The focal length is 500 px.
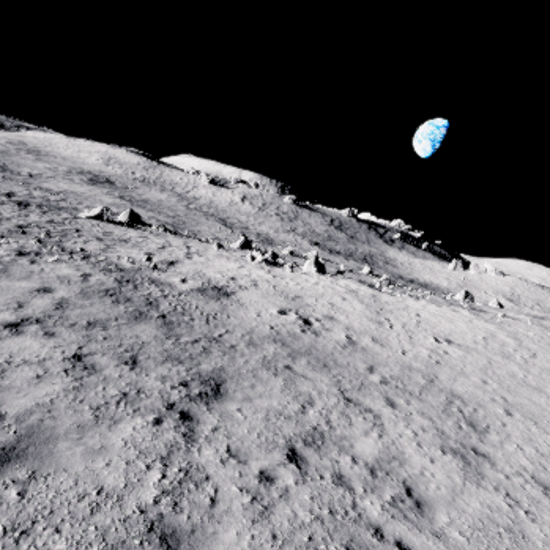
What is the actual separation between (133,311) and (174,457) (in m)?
7.59

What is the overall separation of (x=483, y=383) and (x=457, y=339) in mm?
4993

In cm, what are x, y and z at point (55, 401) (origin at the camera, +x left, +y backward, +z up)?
(344, -859, -196)

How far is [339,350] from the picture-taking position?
50.8 ft

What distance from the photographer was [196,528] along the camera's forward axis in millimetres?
6422

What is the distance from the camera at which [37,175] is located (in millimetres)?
67057

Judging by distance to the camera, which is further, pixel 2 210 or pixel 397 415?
pixel 2 210

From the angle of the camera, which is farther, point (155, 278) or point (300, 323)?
point (155, 278)

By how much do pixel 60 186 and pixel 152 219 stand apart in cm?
1523

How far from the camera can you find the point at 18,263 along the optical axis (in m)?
17.2

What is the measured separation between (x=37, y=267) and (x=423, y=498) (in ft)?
46.5

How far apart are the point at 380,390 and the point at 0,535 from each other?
29.3 feet

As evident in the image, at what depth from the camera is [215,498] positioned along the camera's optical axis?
7045 mm

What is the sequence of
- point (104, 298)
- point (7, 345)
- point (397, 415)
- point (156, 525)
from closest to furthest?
1. point (156, 525)
2. point (7, 345)
3. point (397, 415)
4. point (104, 298)

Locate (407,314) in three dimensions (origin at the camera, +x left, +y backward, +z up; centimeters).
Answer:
(-616, -2311, -175)

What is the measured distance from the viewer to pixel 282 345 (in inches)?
582

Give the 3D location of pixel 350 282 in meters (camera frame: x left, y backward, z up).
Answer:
(-4.91, -32.00, -0.41)

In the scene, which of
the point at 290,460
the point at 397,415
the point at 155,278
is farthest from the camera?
the point at 155,278

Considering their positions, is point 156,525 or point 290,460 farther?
point 290,460

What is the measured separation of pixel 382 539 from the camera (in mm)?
7043

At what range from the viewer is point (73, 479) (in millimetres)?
6777

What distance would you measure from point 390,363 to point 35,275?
36.5 ft

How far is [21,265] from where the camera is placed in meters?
17.1
